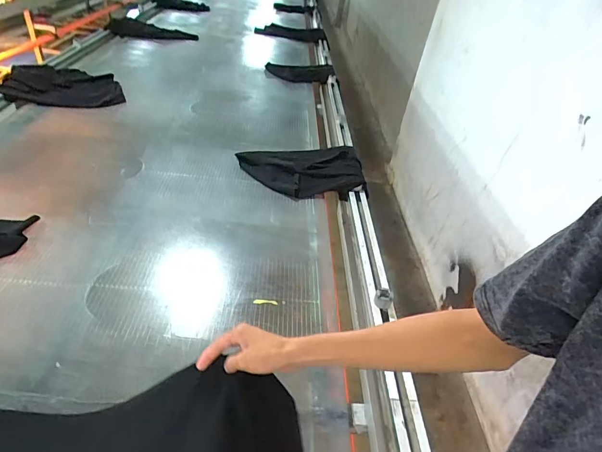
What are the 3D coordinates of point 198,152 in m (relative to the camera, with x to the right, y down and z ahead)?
(-0.327, -0.236, 1.234)

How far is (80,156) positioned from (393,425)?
3.525ft

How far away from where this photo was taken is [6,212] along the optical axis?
37.51 inches

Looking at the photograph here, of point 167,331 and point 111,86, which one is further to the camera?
point 111,86

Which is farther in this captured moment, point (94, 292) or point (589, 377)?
point (94, 292)

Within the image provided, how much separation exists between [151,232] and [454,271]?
1.430m

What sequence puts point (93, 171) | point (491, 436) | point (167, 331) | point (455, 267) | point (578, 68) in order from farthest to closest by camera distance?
point (455, 267) → point (491, 436) → point (578, 68) → point (93, 171) → point (167, 331)

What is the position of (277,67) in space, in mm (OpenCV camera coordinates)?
(-125, -833, 2022)

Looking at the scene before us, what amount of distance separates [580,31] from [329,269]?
122.6 centimetres

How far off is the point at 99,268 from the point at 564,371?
2.760ft

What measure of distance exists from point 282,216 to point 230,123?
54.1cm

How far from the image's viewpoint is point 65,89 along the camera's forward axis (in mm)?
1356

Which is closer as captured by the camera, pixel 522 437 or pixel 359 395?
pixel 522 437

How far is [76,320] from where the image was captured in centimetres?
74.4

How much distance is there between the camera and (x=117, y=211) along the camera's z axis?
0.970 meters

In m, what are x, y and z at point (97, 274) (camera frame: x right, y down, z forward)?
(-0.437, 0.104, 0.827)

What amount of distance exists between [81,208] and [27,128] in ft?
1.605

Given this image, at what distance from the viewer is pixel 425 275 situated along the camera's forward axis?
2187 mm

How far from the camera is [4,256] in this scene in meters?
0.819

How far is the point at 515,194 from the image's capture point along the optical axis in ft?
4.994

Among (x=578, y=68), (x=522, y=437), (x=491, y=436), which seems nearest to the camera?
(x=522, y=437)

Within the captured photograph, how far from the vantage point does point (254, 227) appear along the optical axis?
3.288ft

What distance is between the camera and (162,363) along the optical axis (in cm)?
68.9
